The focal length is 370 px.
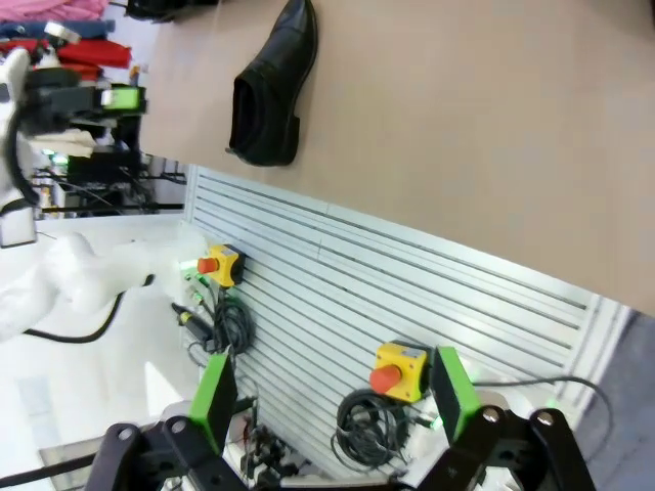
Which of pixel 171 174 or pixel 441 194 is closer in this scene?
pixel 441 194

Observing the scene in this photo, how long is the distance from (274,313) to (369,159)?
1.544ft

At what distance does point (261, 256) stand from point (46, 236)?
0.76 meters

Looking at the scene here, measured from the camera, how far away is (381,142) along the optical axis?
0.45m

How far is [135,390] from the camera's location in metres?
1.26

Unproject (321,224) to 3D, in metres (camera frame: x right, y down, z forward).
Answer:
(-0.011, -0.054, 0.703)

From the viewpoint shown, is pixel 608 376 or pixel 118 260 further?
pixel 608 376

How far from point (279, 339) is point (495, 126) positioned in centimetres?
63.6

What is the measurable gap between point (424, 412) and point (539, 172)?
0.43m

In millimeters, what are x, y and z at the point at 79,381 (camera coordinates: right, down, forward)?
(-894, 462, 1073)

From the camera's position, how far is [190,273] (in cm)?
89.2

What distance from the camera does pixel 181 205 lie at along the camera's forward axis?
1.27 m

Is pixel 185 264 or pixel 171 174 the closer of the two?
pixel 185 264

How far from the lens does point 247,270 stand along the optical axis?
867 millimetres

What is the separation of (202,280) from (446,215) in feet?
2.26

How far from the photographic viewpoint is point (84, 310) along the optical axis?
674 mm

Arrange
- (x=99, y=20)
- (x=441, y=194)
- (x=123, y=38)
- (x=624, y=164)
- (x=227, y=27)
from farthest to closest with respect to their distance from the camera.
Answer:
(x=123, y=38) → (x=99, y=20) → (x=227, y=27) → (x=441, y=194) → (x=624, y=164)

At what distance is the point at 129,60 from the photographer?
155.8 cm

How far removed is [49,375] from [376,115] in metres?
1.32

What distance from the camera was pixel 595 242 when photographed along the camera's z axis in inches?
11.90

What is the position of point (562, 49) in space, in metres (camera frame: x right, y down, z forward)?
(0.245, -0.213, 0.292)

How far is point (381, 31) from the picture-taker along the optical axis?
42.7cm

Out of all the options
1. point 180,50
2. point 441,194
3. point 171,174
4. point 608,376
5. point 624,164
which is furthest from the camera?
point 171,174
